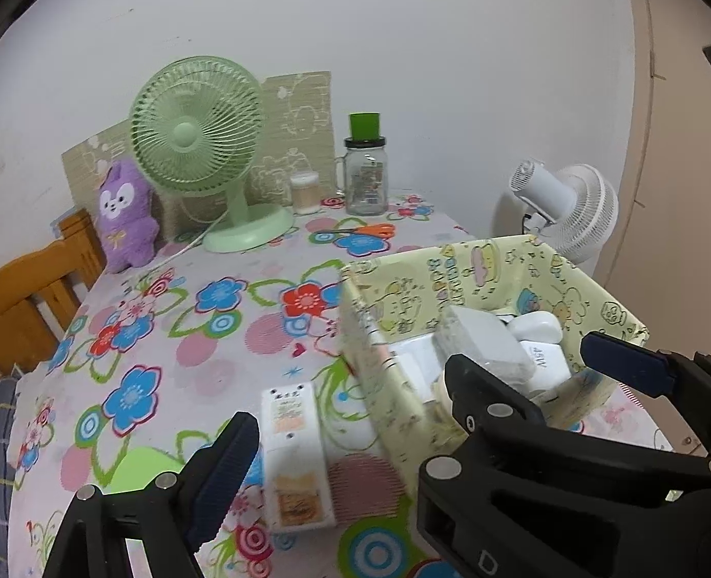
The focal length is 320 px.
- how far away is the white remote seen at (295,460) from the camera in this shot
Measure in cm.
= 18.8
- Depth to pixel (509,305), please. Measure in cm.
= 30.5
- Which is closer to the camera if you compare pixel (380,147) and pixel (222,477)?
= pixel (222,477)
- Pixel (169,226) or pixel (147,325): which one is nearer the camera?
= pixel (147,325)
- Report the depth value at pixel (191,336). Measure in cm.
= 33.1
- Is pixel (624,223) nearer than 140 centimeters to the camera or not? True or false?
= true
